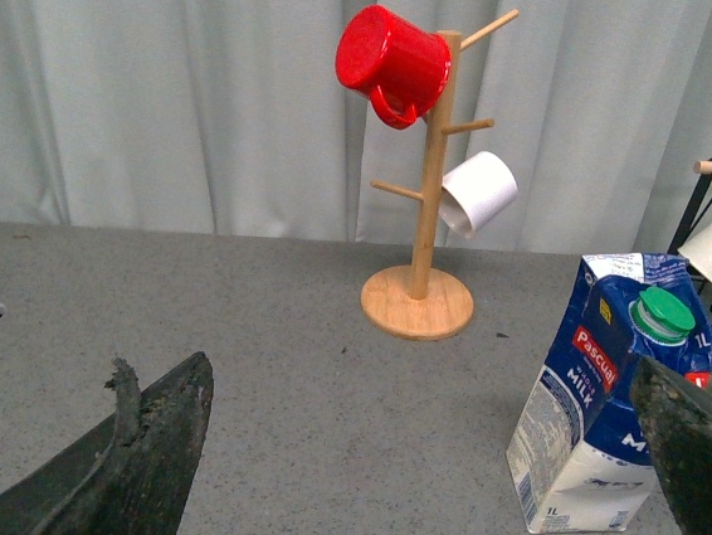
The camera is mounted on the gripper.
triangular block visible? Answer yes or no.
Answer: No.
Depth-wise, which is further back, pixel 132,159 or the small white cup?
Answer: pixel 132,159
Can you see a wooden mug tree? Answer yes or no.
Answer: Yes.
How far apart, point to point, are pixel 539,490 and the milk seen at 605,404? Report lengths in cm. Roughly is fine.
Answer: 10
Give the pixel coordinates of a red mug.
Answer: 391,62
